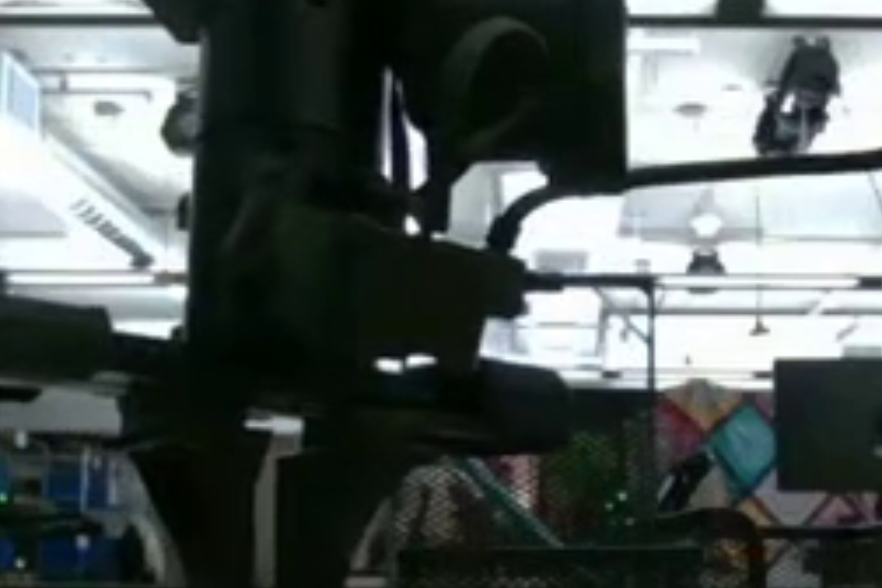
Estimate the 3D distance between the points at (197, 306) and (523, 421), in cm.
10.2
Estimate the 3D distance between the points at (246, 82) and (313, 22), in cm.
2.6
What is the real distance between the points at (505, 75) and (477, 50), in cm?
1.0
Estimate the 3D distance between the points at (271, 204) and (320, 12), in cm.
6.6
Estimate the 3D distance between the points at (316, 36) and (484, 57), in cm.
5.0
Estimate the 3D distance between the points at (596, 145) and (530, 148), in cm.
2.0
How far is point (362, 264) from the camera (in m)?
0.268
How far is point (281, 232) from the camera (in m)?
0.287
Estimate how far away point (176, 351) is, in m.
0.298
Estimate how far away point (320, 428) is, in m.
0.347
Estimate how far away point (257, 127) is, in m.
0.321
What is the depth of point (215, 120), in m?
0.327
